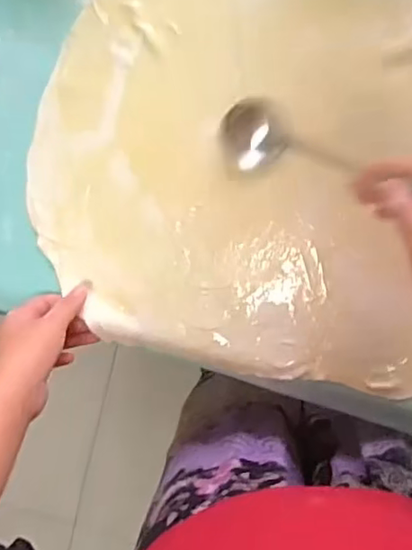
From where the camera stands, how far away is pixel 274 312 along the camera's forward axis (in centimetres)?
56.0

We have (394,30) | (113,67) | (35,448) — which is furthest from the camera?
(35,448)

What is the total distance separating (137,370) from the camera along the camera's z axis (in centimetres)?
142.2

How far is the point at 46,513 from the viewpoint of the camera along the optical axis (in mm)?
1354

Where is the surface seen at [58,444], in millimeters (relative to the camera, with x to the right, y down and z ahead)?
(-320, 370, 1365)

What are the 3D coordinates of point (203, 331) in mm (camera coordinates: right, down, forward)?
(-1, 54, 569)

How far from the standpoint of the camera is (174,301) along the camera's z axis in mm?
571

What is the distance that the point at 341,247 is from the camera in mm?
557

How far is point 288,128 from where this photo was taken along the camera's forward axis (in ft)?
1.754

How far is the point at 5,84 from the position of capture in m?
0.595

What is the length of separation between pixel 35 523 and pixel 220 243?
1.025 m

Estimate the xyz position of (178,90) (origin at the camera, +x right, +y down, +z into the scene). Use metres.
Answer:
(-0.027, -0.183, 0.558)

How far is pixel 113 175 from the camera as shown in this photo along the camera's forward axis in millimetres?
577

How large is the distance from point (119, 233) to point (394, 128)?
287mm

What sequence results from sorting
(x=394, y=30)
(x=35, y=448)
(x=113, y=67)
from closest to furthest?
1. (x=394, y=30)
2. (x=113, y=67)
3. (x=35, y=448)

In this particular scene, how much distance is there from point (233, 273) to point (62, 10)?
320 millimetres

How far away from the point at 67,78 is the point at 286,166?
242mm

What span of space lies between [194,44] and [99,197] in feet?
0.587

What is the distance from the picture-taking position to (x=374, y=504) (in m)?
0.447

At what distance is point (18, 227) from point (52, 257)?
0.053m

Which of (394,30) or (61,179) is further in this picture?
(61,179)

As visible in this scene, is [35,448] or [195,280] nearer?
[195,280]

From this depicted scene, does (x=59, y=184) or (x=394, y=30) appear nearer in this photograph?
(x=394, y=30)
